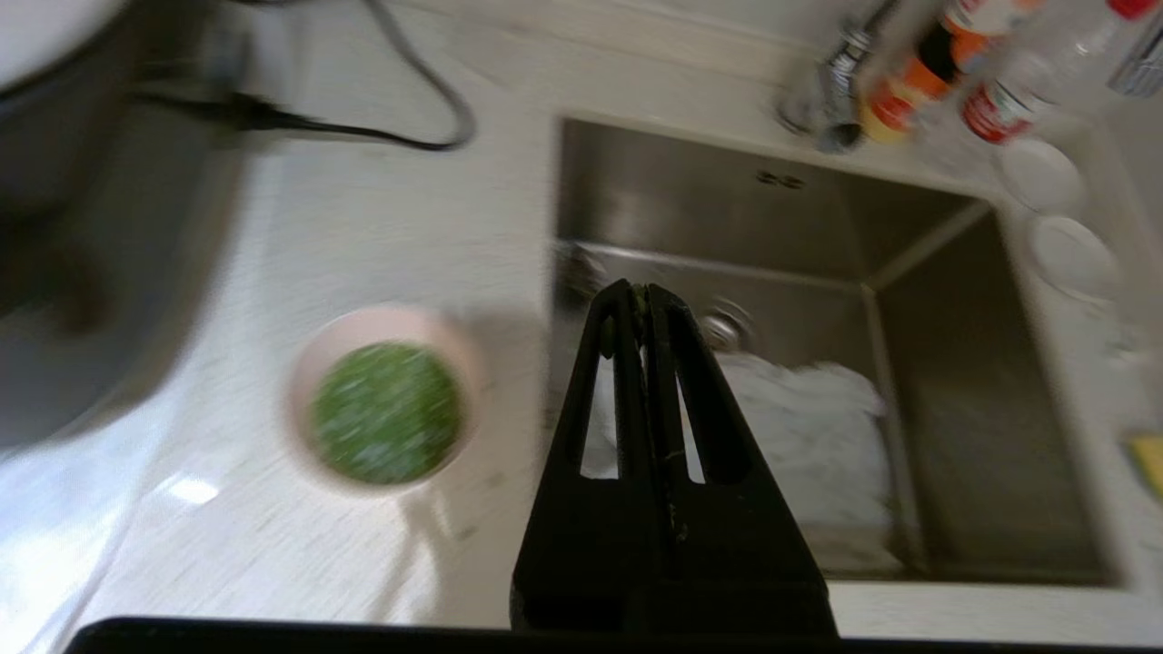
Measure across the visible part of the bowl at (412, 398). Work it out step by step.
Actual size ≈ 12.1 cm
Opposite edges: (289, 398), (482, 398)
Size in the image = 482 − 289 = 193 px
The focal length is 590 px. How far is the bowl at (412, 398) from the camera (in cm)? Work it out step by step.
Distance from the camera = focal length × actual size ÷ size in the image = 590 × 12.1 ÷ 193 = 37.0 cm
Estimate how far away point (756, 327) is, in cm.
75.0
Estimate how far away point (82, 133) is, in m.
0.28
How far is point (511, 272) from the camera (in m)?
0.47
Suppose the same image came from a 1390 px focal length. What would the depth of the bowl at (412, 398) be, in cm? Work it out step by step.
Distance from the camera = focal length × actual size ÷ size in the image = 1390 × 12.1 ÷ 193 = 87.1 cm
